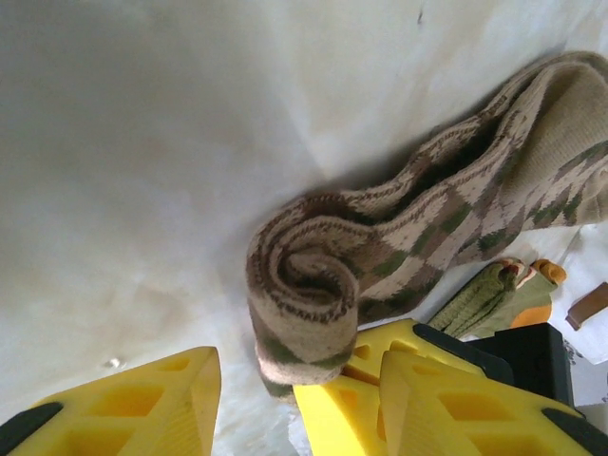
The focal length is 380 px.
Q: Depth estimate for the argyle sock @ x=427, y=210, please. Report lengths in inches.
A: 4.2 in
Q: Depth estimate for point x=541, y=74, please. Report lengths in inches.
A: 4.3 in
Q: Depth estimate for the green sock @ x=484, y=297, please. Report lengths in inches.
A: 8.9 in
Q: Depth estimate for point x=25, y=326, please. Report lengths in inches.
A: 2.8 in
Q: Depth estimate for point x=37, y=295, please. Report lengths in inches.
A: 2.7 in
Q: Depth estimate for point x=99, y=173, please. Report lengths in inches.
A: 2.4 in
